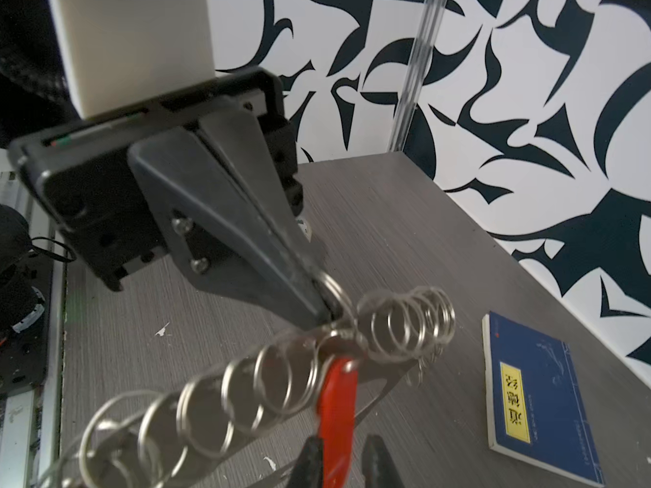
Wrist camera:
If a flash went off at the camera, which object would its light reach last, the tag at (339, 390) or the blue book?

the blue book

Hit the blue book sideways toward the nearest side edge of the frame. Which way is that, right or left?

right

With the origin at the blue book and x increasing to the right in the image, is the tag at (339, 390)'s x coordinate negative or positive?

negative

If this scene were split into depth-ordered layers for compositing, would the layer for the tag at (339, 390) sit above the layer for the blue book?

yes

